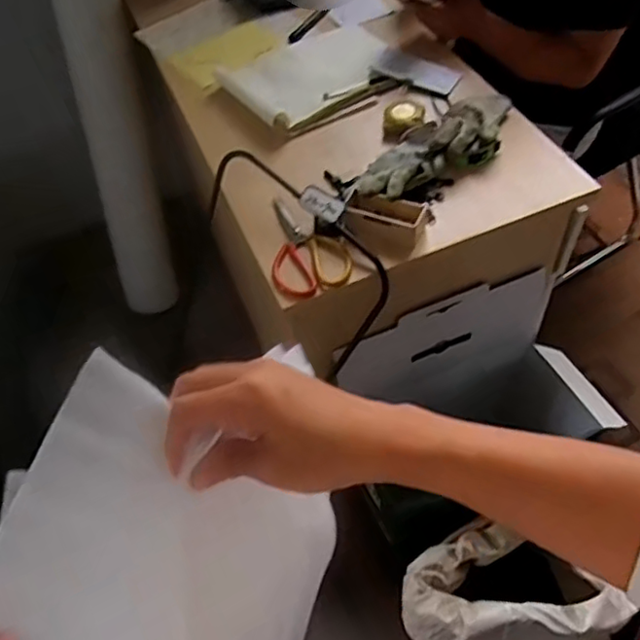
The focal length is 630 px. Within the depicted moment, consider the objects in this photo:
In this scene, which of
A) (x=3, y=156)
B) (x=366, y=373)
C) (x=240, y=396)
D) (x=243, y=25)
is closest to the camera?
(x=240, y=396)

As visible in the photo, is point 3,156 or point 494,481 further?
point 3,156

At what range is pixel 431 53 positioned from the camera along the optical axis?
3.823 ft

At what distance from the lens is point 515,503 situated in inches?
12.63

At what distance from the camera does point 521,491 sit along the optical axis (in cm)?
31.7

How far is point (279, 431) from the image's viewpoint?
11.62 inches

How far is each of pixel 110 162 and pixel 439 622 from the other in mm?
1236

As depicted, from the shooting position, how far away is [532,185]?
36.22 inches

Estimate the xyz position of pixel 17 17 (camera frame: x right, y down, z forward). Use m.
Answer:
(-0.750, -0.750, 1.560)

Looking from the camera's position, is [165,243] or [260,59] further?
[165,243]

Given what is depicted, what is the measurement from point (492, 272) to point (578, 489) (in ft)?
2.247

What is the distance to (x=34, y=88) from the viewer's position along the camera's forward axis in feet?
5.353

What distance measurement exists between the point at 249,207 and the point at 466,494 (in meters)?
0.679

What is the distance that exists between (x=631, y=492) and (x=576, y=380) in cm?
89.2

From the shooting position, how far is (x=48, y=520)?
0.291m

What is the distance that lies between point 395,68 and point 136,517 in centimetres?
96.8

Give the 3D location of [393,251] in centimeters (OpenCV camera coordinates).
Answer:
(10.0, -9.3, 85.3)

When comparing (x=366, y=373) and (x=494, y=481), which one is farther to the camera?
(x=366, y=373)

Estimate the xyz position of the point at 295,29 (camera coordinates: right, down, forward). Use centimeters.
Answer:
(-4.7, -54.9, 118.8)

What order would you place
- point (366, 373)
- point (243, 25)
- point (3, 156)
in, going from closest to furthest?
point (366, 373) → point (243, 25) → point (3, 156)

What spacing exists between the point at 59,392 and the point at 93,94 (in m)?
0.771

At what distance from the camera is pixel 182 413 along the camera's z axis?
310 millimetres

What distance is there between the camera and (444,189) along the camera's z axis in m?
0.917
